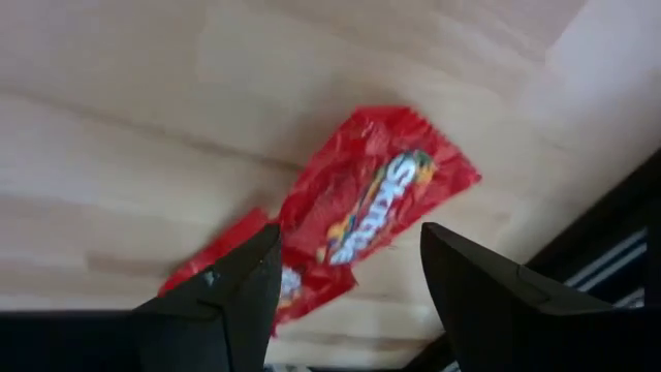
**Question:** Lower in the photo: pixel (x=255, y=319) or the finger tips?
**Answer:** pixel (x=255, y=319)

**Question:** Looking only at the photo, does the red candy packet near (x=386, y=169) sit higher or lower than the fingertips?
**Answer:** higher

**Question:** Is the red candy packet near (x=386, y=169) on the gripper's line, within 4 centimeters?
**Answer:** yes

